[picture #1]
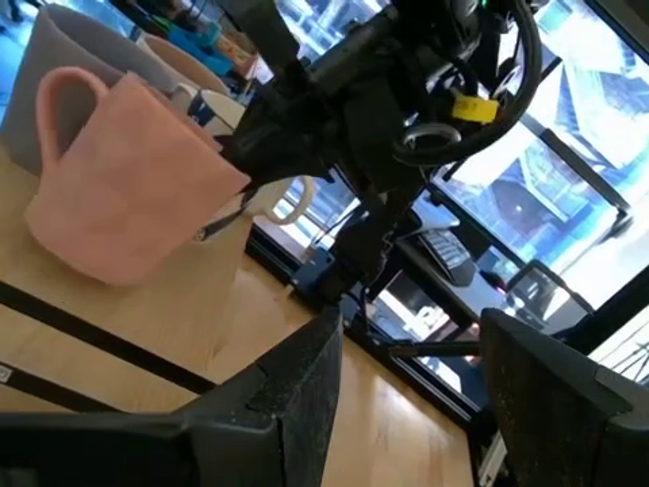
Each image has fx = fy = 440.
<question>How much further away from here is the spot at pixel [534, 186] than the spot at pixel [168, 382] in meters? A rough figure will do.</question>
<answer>Around 2.86 m, I think.</answer>
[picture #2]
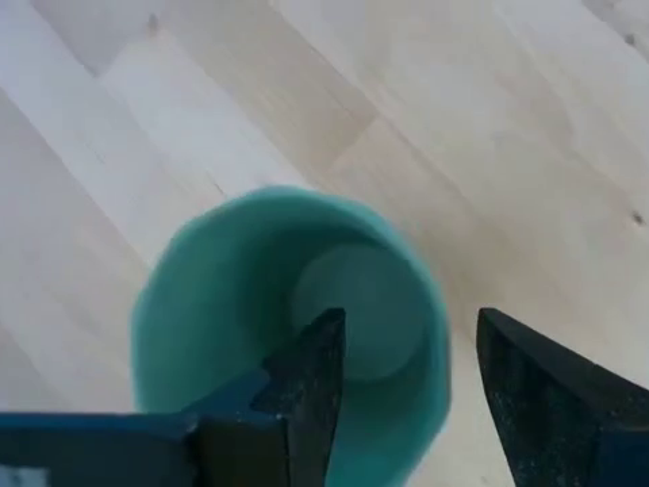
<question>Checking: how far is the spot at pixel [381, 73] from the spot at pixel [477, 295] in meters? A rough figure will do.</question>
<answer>Somewhere around 0.11 m.</answer>
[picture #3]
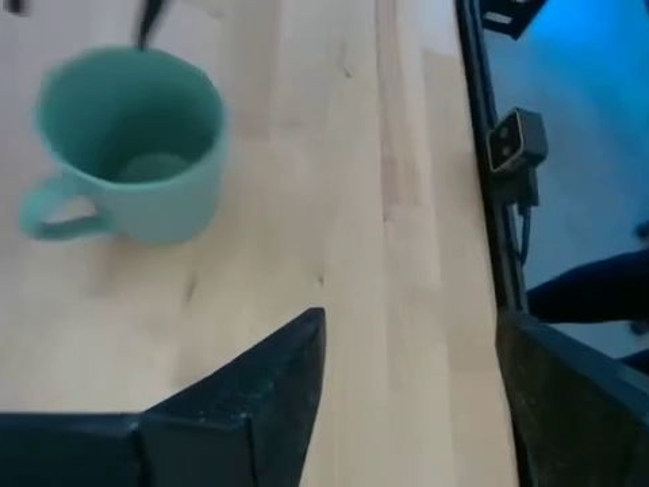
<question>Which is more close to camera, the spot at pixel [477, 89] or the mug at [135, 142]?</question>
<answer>The mug at [135, 142] is closer.</answer>
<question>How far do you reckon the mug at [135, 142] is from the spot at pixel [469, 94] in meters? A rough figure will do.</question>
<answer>My estimate is 0.31 m.</answer>
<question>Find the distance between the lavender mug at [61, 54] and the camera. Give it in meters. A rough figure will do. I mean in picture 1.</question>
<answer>It's about 0.29 m away.</answer>
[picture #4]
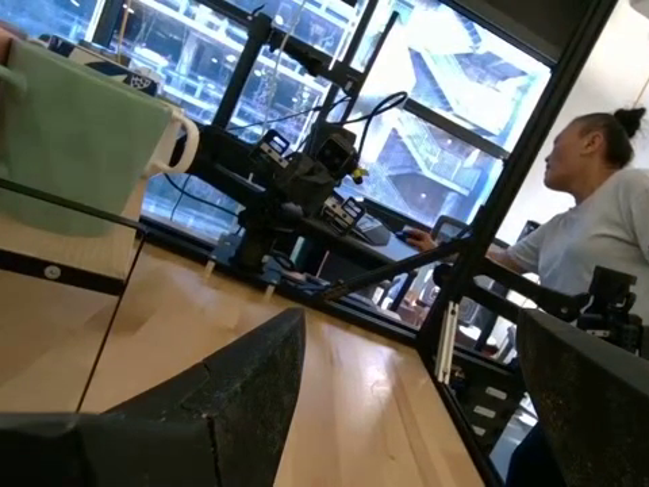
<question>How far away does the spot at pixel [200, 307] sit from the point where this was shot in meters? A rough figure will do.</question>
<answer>The depth is 0.62 m.</answer>
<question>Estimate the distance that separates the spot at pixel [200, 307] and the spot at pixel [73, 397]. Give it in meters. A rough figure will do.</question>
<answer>Best guess: 0.25 m.</answer>
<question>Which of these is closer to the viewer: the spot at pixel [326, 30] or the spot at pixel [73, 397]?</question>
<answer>The spot at pixel [73, 397] is nearer the lens.</answer>
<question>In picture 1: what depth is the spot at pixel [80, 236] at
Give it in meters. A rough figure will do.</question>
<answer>Roughly 0.26 m from the viewpoint.</answer>
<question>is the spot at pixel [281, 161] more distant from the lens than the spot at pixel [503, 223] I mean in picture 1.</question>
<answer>no</answer>
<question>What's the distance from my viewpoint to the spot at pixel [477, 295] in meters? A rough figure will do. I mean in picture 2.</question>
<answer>Close to 0.19 m.</answer>
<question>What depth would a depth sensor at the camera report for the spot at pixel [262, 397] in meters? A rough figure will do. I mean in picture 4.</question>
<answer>0.08 m or so.</answer>
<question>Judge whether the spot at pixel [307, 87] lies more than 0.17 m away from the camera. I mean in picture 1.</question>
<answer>yes</answer>
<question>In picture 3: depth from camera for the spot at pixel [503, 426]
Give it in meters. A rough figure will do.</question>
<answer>About 0.32 m from the camera.</answer>
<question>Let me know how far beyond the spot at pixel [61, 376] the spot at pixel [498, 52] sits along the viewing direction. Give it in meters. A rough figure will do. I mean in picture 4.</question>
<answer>The gap is 2.85 m.</answer>
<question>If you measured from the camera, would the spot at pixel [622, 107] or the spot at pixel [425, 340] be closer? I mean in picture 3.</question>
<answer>The closer one is the spot at pixel [425, 340].</answer>
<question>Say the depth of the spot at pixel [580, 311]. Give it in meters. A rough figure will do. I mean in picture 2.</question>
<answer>It's 0.18 m away.</answer>
